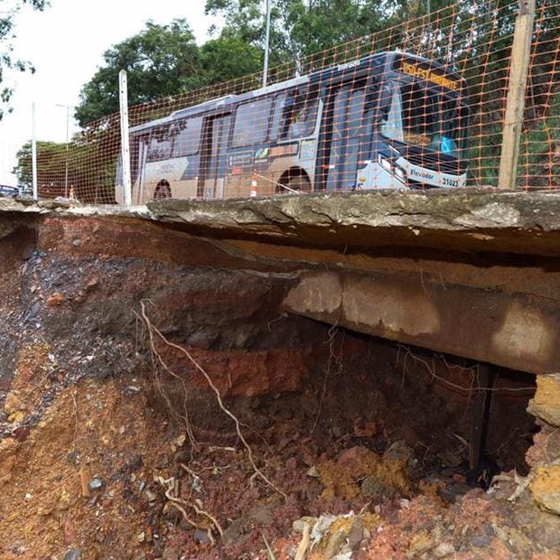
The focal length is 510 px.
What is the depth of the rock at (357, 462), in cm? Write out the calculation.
Edge pixels: (344, 450), (371, 473)
True size ≈ 25.4 cm
Size in the image = √((371 − 344)² + (473 − 450)²) = 35 px
Distance = focal length × true size / size in the image = 510 × 25.4 / 35 = 370.1 cm
